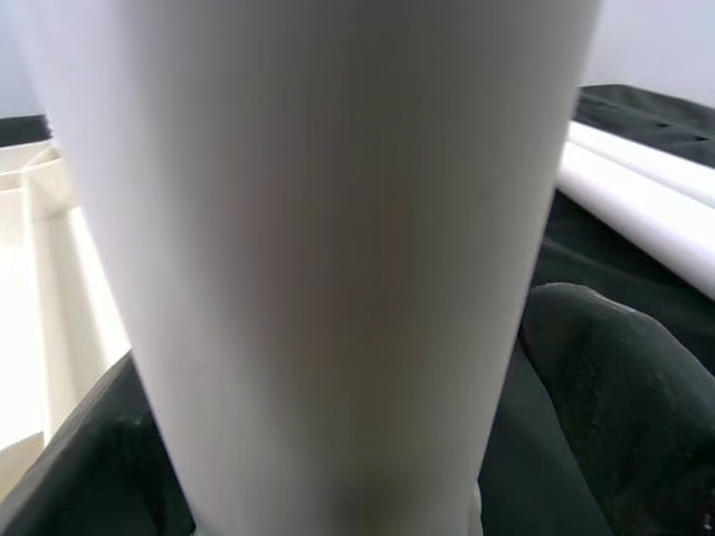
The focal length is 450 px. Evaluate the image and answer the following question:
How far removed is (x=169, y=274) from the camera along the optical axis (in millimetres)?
55

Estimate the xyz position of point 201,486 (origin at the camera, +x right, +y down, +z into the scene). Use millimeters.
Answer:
(-23, 33, 65)

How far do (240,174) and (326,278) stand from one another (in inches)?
0.60

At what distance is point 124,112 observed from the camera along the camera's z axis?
48 mm

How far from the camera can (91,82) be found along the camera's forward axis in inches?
1.88

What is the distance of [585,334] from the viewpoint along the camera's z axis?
0.242 feet

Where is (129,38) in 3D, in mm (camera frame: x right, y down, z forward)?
(-23, -22, 44)

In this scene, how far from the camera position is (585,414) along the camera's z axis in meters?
0.071

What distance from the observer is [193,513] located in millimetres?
67

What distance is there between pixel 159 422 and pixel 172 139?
4.1 cm

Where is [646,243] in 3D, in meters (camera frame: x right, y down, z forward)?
(0.143, -0.008, 0.222)

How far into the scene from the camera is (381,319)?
0.183ft

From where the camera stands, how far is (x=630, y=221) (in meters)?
0.230

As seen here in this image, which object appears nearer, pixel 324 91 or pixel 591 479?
pixel 324 91

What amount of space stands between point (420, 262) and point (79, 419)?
0.051m

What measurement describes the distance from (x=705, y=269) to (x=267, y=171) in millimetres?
214

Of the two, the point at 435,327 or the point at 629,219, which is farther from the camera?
the point at 629,219

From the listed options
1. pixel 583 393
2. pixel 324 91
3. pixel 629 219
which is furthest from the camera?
pixel 629 219

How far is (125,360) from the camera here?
6.9 cm

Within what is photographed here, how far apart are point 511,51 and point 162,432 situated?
6.8 cm

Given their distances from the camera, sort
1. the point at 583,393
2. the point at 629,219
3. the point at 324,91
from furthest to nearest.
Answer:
the point at 629,219, the point at 583,393, the point at 324,91

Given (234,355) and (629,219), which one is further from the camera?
(629,219)

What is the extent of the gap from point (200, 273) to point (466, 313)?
0.113ft
